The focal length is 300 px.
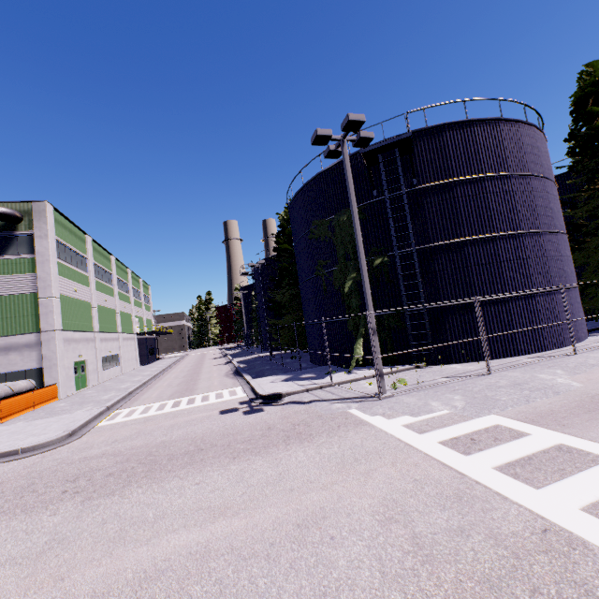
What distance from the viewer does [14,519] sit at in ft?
20.1

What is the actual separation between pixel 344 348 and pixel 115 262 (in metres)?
36.0

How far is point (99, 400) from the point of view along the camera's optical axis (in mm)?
20938

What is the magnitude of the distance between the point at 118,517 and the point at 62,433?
7990 mm

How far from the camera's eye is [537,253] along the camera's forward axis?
1538cm

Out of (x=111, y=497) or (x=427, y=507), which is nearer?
(x=427, y=507)

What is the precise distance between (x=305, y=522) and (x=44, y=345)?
83.5ft

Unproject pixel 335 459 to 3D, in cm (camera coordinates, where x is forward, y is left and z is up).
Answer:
(680, -82, -362)

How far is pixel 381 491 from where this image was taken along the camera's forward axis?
5.31m

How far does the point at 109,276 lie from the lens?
37406mm

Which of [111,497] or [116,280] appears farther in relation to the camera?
[116,280]

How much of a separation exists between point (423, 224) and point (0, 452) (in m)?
19.6

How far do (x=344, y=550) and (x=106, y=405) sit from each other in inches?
640

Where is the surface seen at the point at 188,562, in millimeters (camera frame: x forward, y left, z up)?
(4281, 1585, -3753)

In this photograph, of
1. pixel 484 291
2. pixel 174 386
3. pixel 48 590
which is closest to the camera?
pixel 48 590

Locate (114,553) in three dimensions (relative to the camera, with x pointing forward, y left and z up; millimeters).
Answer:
(4680, 2888, -3970)

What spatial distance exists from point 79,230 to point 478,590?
36234mm

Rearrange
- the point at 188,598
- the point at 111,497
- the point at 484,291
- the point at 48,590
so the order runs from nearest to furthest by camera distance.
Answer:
1. the point at 188,598
2. the point at 48,590
3. the point at 111,497
4. the point at 484,291

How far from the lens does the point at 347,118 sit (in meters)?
10.5

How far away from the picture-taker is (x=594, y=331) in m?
18.6

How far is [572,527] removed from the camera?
3938 mm

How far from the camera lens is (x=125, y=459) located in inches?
340

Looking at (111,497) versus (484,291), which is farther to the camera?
(484,291)
